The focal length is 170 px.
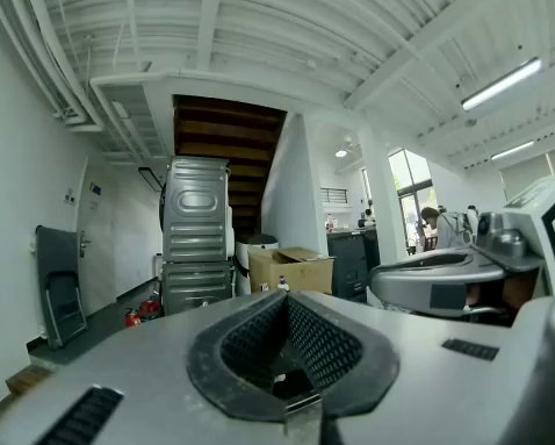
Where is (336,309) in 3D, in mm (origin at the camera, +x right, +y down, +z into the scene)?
(30, 45, 83)

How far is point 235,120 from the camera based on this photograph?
176.9cm

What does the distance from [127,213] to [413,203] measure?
28.222ft

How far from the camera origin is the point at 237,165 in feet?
7.457

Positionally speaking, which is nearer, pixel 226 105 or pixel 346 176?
pixel 226 105

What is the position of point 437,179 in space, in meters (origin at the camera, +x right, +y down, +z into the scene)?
(5.357, -1.342, 4.501)

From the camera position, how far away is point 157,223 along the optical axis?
379.8cm

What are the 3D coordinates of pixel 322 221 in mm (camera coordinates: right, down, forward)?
(411, -8, 1578)

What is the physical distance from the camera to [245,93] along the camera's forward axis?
53.45 inches

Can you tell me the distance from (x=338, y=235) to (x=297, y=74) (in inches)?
67.37

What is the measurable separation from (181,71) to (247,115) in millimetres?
822

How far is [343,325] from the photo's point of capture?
67mm

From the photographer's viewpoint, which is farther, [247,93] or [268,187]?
[268,187]

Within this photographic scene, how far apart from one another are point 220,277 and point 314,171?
4.120 feet

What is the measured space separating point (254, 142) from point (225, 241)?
1338mm

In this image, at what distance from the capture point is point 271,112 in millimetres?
1798

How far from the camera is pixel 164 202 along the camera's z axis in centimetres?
117.0

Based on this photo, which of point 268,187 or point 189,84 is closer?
point 189,84

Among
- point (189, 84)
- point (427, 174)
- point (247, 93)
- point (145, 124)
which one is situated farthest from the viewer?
point (427, 174)

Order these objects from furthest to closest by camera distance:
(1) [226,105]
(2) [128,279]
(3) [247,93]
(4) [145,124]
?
(2) [128,279] → (4) [145,124] → (1) [226,105] → (3) [247,93]

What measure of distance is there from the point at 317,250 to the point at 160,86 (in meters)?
2.040

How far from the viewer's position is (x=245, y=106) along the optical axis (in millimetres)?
1686

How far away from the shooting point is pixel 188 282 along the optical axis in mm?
1168
